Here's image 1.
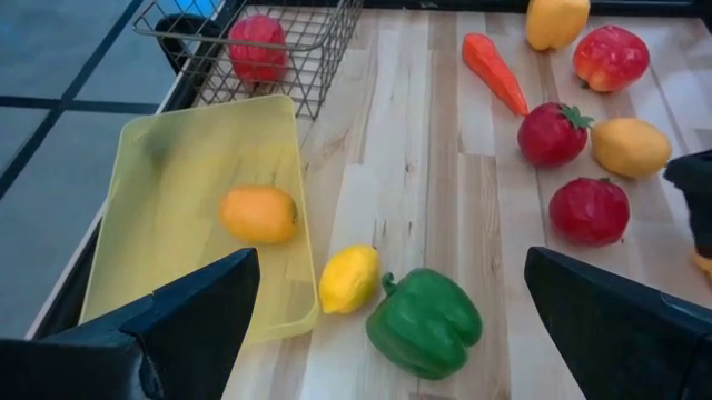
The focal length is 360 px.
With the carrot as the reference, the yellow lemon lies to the left in the picture.
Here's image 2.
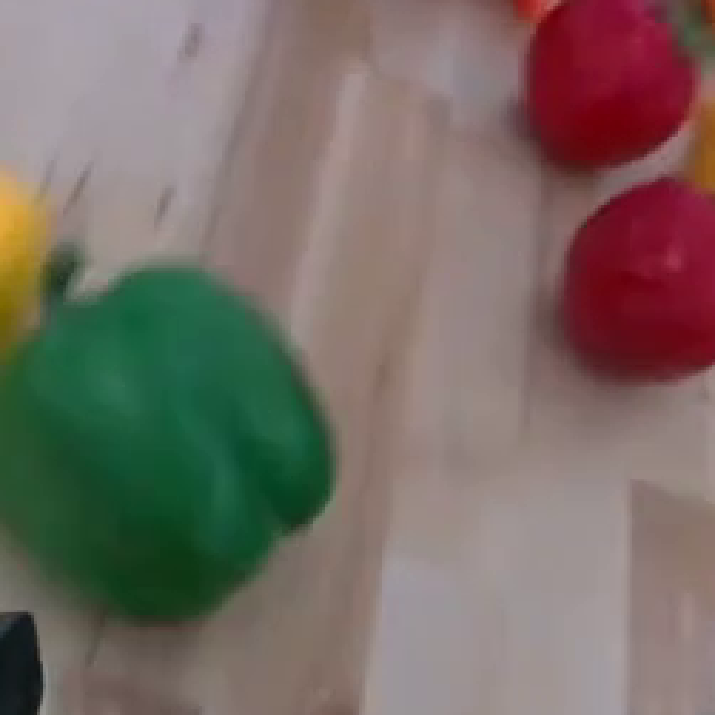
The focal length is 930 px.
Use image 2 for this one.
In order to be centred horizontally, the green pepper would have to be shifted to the right.
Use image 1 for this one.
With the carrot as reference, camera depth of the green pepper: closer.
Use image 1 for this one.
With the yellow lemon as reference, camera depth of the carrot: farther.
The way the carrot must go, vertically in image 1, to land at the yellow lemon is down.
